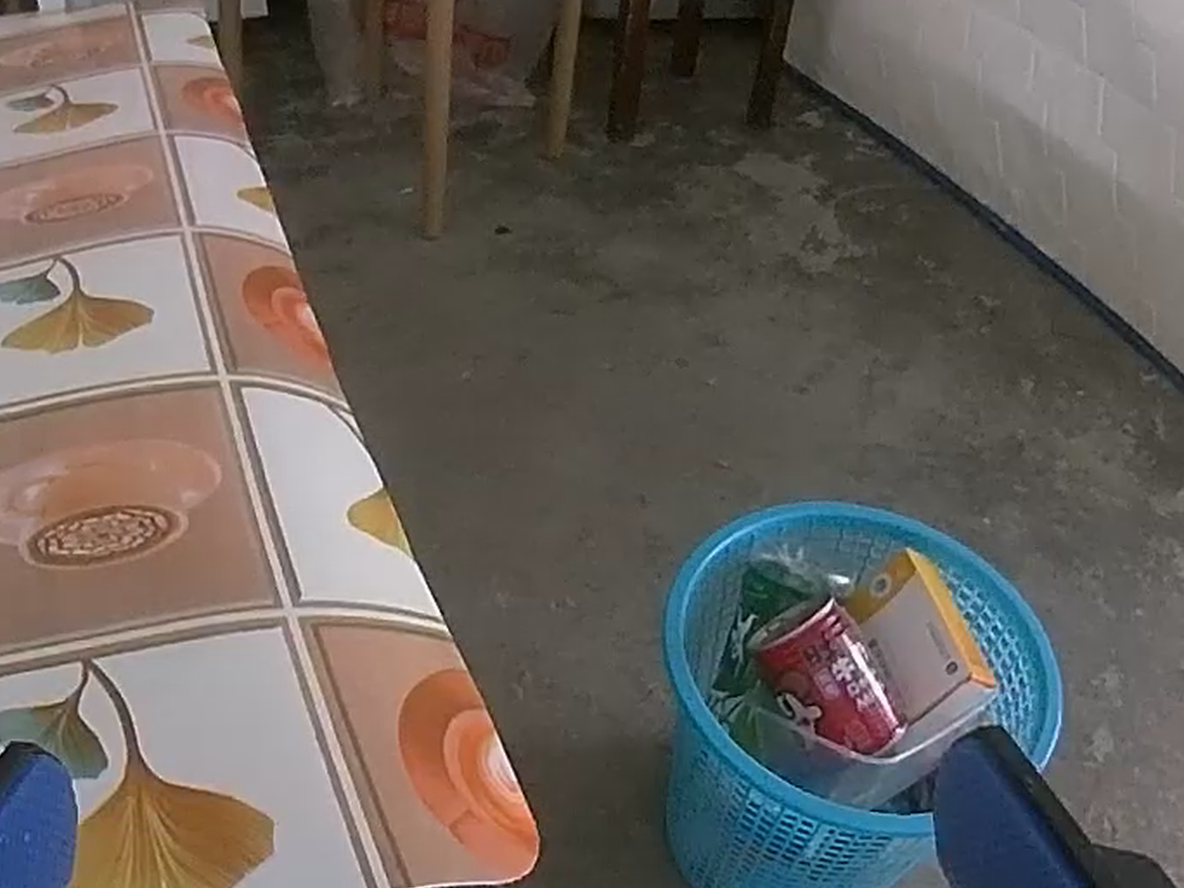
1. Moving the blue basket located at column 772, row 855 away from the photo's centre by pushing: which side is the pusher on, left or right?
left
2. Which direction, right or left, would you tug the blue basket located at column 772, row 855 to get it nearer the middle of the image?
left
